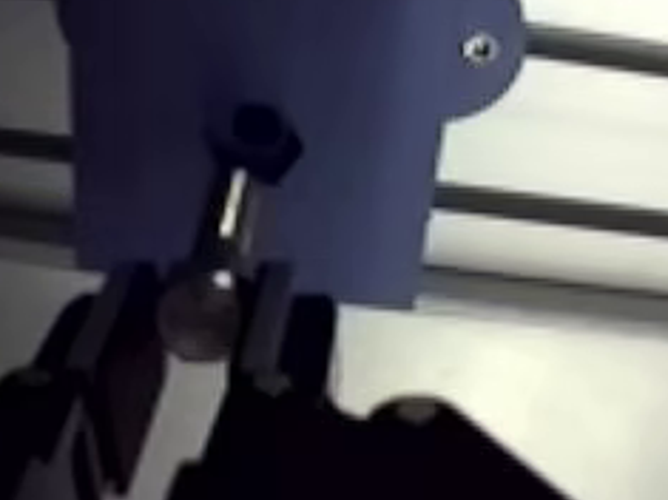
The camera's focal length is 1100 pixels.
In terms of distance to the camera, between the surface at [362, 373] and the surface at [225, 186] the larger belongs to the surface at [362, 373].
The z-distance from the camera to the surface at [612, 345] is 31.2 cm.
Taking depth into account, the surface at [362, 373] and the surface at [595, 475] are 8.7 cm apart.
